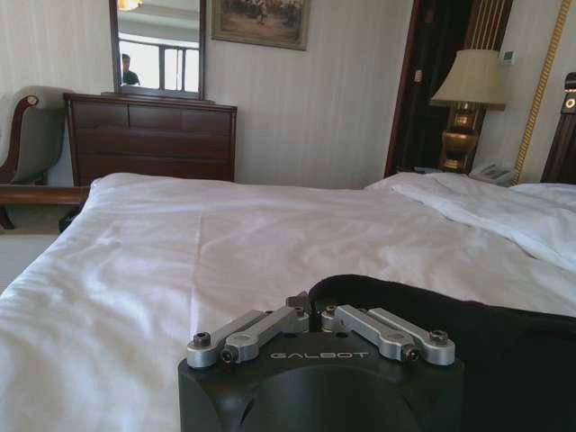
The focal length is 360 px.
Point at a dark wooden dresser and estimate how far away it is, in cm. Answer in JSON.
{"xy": [153, 139], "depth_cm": 253.3}
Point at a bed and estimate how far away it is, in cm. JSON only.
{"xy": [207, 243], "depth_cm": 71.8}
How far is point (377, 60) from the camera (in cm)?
322.5
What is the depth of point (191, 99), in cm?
290.0
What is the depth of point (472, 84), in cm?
202.7
